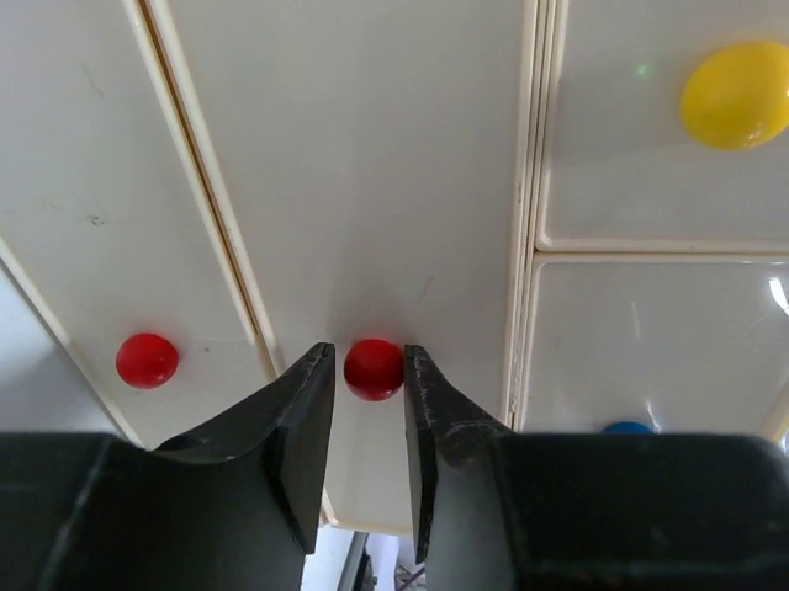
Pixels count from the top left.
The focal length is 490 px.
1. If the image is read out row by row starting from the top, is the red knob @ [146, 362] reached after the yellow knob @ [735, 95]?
Yes.
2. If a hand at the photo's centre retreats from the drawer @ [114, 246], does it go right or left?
Right.
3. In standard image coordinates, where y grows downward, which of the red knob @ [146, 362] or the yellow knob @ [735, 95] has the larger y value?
The red knob.
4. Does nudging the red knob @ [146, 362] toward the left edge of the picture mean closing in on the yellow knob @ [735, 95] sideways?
No.
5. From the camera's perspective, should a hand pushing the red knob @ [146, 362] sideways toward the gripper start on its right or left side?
Left.
